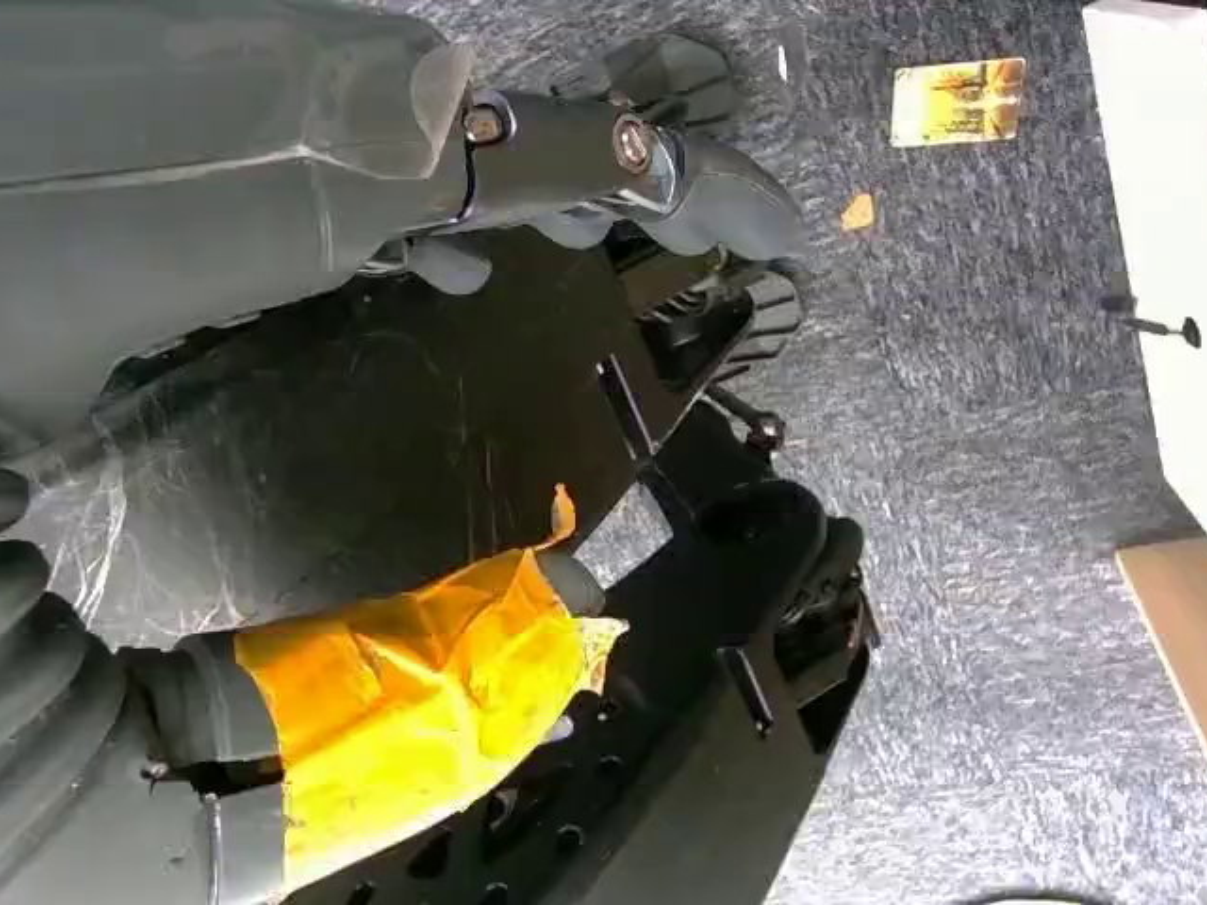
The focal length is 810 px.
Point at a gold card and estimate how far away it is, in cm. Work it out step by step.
Pixel: (957, 98)
Edges: (895, 107), (1019, 97)
Size in pixels = √((1019 - 895)² + (107 - 97)²) = 124 px
True size ≈ 7.1 cm
Distance = focal length · true size / size in pixels = 810 · 7.1 / 124 = 46.4 cm
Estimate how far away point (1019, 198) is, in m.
0.507
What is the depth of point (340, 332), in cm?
14.8
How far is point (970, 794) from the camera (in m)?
0.777
